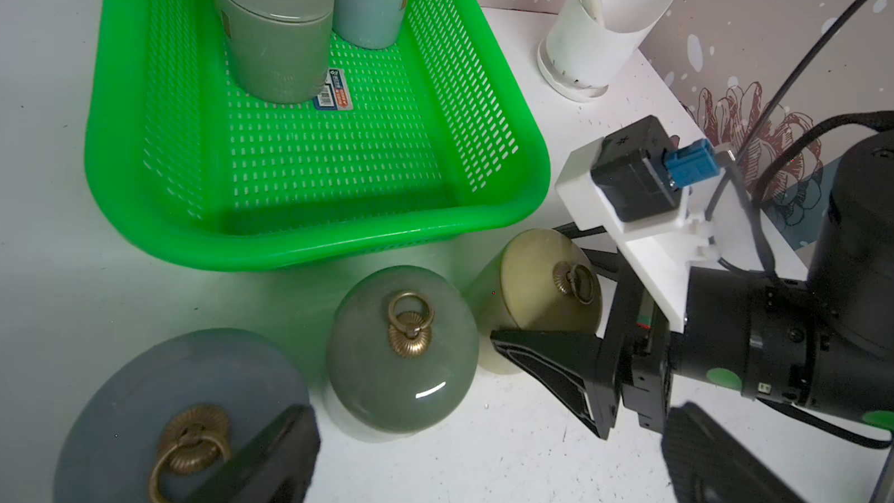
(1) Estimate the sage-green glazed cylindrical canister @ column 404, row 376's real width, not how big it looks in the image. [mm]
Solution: 76 mm.
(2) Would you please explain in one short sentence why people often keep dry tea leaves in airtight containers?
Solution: Airtight containers keep out moisture and air, so the tea stays fresh longer.
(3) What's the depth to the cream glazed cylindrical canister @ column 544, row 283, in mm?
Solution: 240 mm.
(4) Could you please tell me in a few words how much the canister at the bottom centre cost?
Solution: The photo can't show its price.
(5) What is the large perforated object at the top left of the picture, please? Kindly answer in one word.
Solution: Basket
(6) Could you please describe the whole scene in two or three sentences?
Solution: A white tabletop holds several glazed canisters, some with metal ring handles on their lids, along with a green plastic basket that has more containers inside. A black robotic gripper reaches in from the right beside a cream-coloured canister. Patterned wallpaper with flower designs is visible in the upper right corner.
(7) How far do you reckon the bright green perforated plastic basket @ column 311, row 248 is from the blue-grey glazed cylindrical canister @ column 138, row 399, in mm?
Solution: 80 mm.
